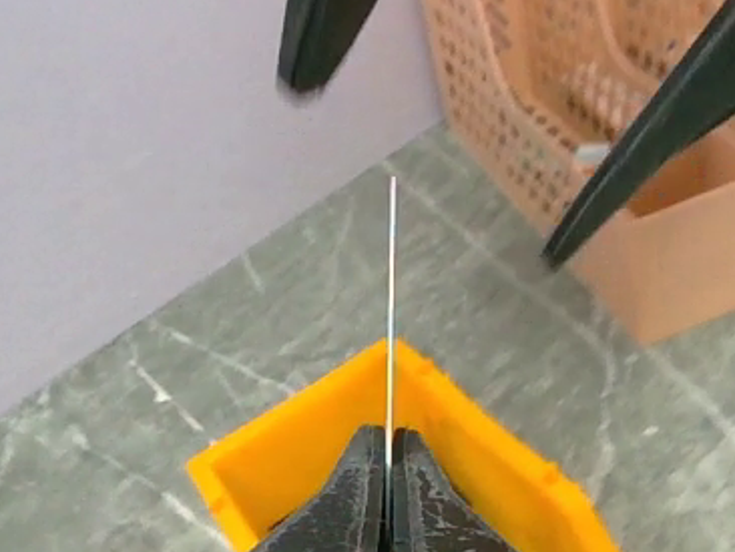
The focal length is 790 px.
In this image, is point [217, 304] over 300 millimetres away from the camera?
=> Yep.
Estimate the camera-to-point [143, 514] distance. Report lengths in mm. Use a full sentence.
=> Point [143, 514] appears at a camera distance of 446 millimetres.
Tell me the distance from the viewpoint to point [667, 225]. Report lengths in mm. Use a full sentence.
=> From where the picture was taken, point [667, 225] is about 401 millimetres away.
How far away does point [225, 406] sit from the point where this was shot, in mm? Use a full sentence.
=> In camera coordinates, point [225, 406] has a depth of 501 millimetres.
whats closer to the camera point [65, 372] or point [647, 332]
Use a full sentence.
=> Point [65, 372] and point [647, 332] differ in depth, and the closer of them is point [647, 332].
